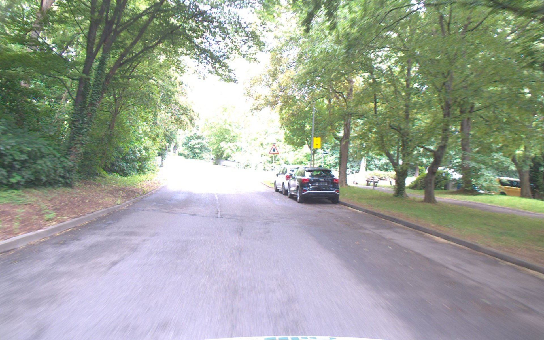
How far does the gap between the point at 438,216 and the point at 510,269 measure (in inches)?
272

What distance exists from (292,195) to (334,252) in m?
13.8

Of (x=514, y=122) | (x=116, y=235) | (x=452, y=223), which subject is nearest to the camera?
(x=116, y=235)

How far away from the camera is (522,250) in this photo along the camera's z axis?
27.3 ft

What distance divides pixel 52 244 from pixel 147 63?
1864cm

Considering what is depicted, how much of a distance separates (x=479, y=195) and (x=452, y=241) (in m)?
19.1

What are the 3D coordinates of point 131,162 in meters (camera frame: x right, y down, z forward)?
(-9.38, -0.27, 29.68)

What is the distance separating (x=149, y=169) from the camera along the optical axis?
34.3 metres

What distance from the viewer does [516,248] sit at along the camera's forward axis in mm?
8585

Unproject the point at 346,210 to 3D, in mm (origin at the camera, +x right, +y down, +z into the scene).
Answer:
(2553, 1520, 16707)

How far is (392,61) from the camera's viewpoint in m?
17.3

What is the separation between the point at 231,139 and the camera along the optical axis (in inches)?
2911

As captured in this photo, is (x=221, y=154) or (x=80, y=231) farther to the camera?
(x=221, y=154)

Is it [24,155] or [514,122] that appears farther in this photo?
[514,122]

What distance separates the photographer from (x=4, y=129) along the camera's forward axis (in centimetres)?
1116

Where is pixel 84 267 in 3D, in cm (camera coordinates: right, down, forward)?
(-289, 143, 686)

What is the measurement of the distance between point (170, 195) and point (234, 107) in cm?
5320

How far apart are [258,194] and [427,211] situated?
1030 centimetres

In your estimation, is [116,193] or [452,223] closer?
[452,223]

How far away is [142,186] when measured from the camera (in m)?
25.9

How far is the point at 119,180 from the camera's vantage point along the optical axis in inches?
1018

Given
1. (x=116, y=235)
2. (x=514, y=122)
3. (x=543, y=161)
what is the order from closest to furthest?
(x=116, y=235), (x=514, y=122), (x=543, y=161)

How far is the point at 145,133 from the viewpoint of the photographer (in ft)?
104
